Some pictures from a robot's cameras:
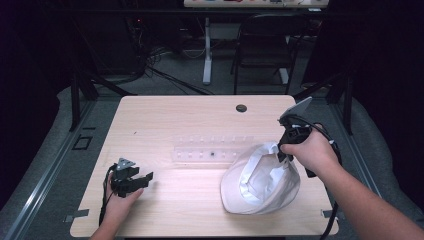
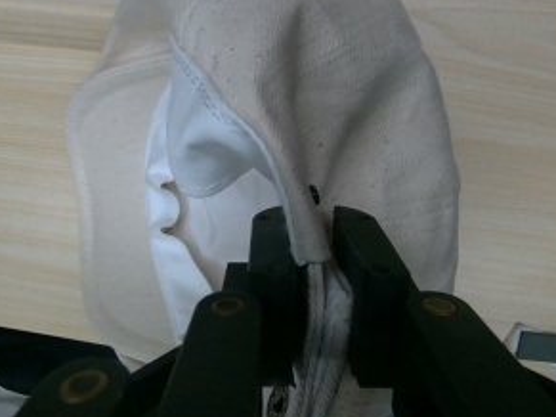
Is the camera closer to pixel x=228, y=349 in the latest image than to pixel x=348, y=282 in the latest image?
yes
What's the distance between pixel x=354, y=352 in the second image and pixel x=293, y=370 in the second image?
approx 0.5in
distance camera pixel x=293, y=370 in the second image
Roughly 3.3in from the viewpoint.
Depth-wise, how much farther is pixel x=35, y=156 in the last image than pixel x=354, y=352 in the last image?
Something like 8.1in.
